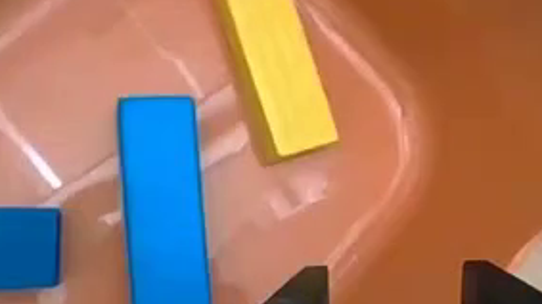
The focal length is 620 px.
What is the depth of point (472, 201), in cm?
21.2
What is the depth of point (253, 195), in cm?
22.4
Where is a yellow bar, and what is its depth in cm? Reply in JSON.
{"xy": [274, 52], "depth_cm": 21.8}
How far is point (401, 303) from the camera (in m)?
0.198
